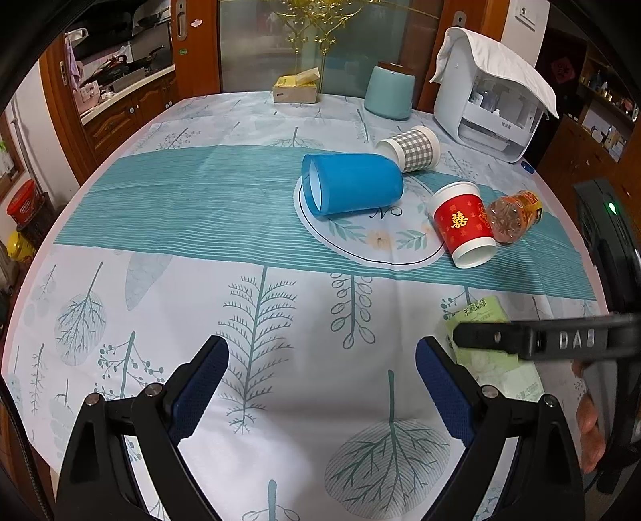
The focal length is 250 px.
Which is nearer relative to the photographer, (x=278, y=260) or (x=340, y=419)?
(x=340, y=419)

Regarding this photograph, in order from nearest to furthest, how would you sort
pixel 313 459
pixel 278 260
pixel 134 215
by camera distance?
pixel 313 459 < pixel 278 260 < pixel 134 215

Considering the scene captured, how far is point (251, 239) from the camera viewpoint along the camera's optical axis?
240mm

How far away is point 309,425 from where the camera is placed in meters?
0.15

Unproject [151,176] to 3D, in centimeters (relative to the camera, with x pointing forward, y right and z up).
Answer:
(29.6, -25.8, 14.7)

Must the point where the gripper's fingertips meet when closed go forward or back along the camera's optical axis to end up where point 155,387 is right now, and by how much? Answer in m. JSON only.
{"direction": "back", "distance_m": 0.063}

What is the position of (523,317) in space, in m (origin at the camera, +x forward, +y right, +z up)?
(0.216, 0.243, -0.054)

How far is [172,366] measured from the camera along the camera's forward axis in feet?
0.53

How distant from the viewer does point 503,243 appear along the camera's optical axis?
0.919 feet

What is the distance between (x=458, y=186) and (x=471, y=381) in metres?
0.23

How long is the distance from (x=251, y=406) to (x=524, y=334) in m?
0.18

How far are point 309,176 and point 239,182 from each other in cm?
9.5

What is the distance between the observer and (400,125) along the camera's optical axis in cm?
46.3

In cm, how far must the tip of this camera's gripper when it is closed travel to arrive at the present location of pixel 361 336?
7.5

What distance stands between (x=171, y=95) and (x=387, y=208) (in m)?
1.93

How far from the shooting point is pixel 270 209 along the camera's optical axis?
267mm

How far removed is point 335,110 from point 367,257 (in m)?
0.42

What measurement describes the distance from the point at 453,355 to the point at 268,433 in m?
0.17

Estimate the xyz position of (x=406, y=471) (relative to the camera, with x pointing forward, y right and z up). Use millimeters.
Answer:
(131, 65, -149)

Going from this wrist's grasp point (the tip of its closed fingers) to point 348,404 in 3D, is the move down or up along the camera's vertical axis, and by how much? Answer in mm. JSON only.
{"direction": "down", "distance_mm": 63}

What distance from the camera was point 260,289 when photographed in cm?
21.0

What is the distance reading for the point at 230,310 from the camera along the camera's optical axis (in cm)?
19.7

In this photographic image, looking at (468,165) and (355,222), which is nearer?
(355,222)

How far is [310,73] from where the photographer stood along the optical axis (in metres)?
0.49

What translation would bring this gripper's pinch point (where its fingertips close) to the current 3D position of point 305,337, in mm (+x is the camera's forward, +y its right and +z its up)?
(60, -10, -17)

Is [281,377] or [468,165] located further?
[468,165]

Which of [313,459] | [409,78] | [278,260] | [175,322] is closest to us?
[313,459]
